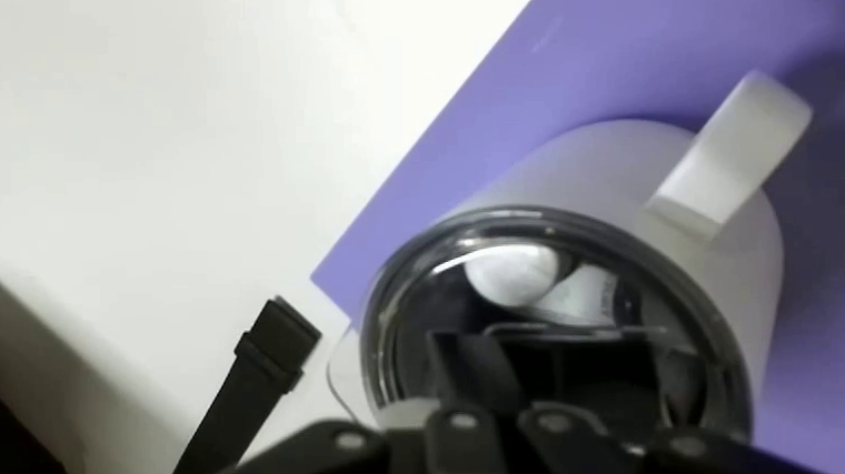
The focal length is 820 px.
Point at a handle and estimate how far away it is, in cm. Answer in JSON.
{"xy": [745, 140], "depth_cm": 15.7}
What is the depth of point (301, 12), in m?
0.284
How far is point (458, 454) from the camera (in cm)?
11.8
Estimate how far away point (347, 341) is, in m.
0.326
